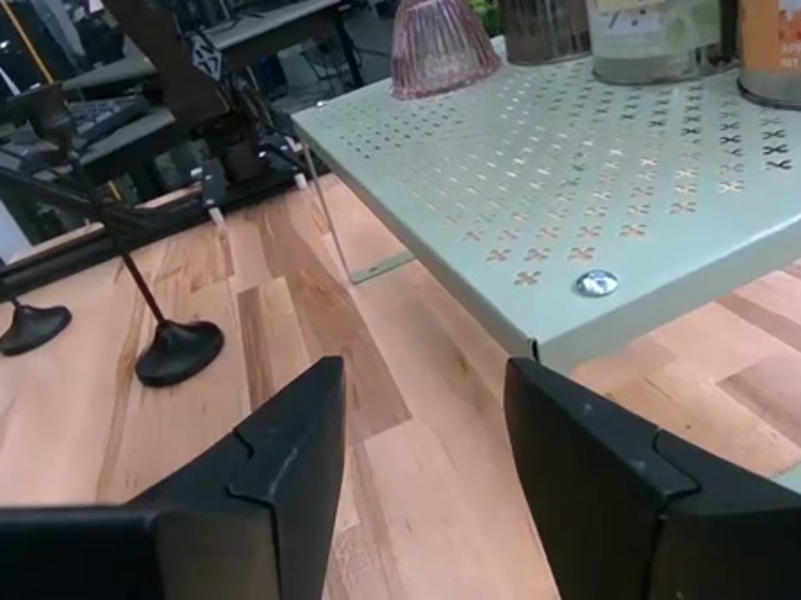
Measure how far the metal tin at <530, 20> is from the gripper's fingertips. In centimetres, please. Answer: Roughly 27.0 centimetres.
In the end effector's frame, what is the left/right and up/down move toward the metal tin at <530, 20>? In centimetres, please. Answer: Right by 7.0 centimetres, then up by 7.9 centimetres.
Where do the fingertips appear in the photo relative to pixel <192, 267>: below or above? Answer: Below.
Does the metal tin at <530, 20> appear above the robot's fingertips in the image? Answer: Yes.
